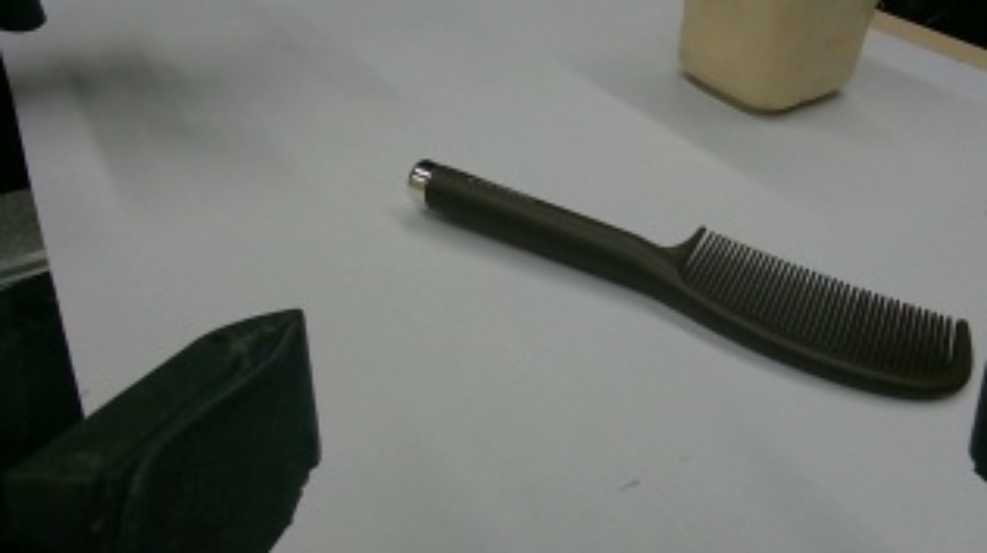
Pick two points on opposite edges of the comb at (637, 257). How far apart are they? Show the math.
Physical span ≈ 21.8 cm
Edges: (409, 176), (965, 375)
Span in pixels = √((965 − 409)² + (375 − 176)²) = 591 px
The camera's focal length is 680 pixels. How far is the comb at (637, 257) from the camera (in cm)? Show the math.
Depth = focal length × physical span ÷ span in pixels = 680 × 21.8 ÷ 591 = 25.1 cm
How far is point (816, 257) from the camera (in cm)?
27.5
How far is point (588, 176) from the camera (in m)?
0.315
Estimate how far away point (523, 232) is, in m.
0.261
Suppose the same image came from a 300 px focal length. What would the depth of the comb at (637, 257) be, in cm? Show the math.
Depth = focal length × physical span ÷ span in pixels = 300 × 21.8 ÷ 591 = 11.1 cm
